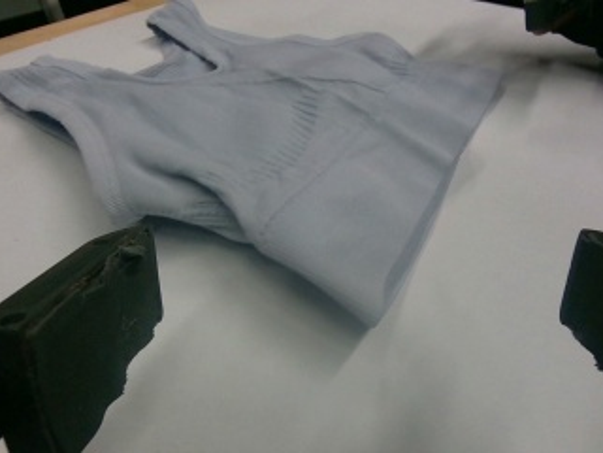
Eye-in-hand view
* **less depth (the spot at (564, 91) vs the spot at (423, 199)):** The spot at (423, 199)
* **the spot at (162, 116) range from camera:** 9.3in
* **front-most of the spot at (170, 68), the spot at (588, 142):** The spot at (588, 142)
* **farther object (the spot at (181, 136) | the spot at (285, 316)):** The spot at (181, 136)
